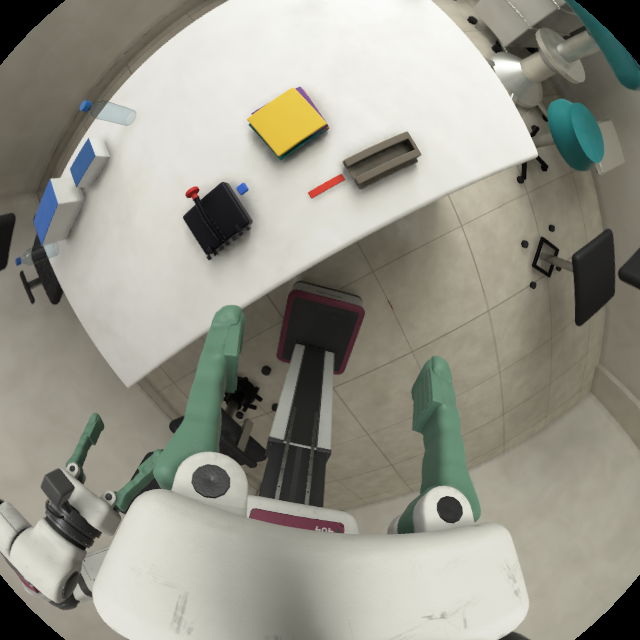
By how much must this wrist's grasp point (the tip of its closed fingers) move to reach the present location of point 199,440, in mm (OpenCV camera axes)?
(-41, 14, -78)

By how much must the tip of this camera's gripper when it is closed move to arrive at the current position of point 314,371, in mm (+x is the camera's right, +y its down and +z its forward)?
(-33, 210, 945)

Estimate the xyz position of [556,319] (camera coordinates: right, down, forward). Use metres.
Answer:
(1.917, -0.004, 1.344)

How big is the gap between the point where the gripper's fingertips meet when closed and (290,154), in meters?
0.529

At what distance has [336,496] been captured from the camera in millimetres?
2408

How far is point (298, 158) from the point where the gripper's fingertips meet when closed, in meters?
0.521

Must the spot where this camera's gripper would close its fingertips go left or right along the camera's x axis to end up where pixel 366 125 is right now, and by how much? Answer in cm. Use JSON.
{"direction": "right", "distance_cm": 9.8}

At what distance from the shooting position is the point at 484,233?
1.178 meters

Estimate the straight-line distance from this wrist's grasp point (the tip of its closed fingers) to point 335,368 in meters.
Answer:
1.216

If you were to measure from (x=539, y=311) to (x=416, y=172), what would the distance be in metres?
1.691

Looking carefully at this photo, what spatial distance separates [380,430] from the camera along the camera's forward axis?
185.2 cm

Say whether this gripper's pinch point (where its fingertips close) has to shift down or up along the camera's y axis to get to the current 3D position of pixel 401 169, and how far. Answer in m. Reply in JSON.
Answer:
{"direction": "up", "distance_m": 0.359}

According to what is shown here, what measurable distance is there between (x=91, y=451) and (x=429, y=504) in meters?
2.133

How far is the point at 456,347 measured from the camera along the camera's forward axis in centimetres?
149.7

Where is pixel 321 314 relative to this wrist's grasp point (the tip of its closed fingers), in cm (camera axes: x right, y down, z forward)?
(-0.1, -4.5, 106.3)

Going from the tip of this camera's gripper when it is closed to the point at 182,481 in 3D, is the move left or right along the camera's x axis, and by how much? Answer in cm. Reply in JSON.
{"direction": "left", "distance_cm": 4.0}

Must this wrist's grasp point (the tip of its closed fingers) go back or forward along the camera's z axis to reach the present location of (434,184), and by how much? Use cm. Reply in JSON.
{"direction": "forward", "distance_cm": 34.4}

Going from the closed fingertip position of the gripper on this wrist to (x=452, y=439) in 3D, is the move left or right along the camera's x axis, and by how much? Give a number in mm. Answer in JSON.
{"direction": "right", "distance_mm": 43}

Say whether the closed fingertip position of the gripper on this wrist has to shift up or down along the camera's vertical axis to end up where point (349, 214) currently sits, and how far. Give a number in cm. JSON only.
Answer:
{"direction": "up", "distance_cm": 26.0}

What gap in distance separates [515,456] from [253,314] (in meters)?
3.107
